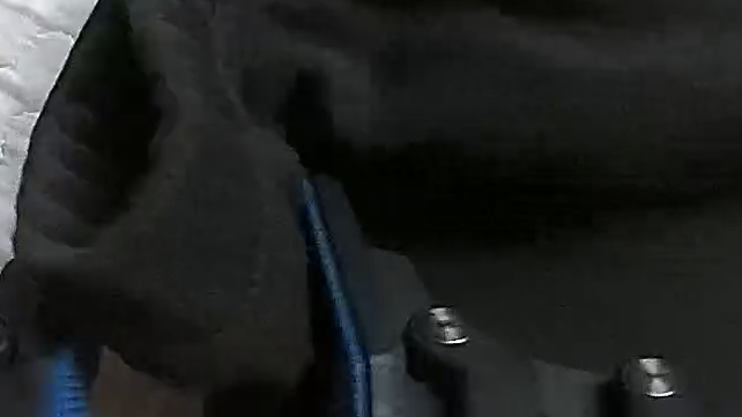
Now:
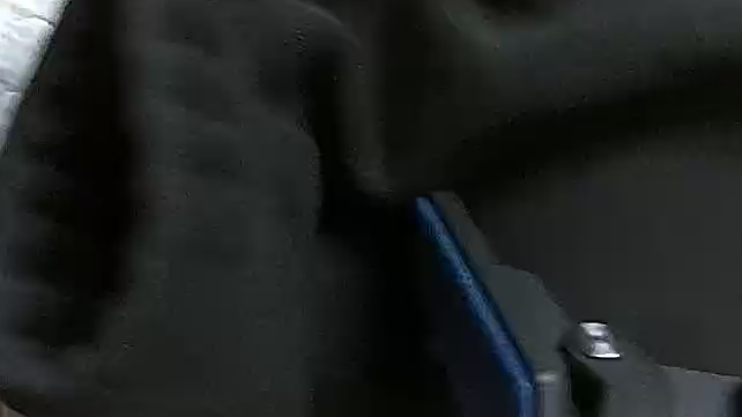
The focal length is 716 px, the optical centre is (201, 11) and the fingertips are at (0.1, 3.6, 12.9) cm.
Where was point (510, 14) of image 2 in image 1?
[530, 54]
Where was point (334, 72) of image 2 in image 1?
[330, 106]
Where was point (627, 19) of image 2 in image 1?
[666, 65]
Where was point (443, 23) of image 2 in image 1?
[452, 62]
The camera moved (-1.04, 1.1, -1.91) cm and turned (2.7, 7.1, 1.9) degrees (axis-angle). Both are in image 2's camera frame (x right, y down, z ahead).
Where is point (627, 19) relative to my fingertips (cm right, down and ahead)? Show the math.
Match in image 1: (666, 65)
Lens distortion: too large to triangulate
Estimated depth ≈ 11.7 cm
Right of the camera ≈ 8.0 cm
Down from the camera ≈ 0.1 cm
Offset = (right, down, depth) − fingertips = (8.0, 0.1, 11.7) − (0.1, 3.6, 12.9) = (7.9, -3.5, -1.2) cm
Between the fingers? no
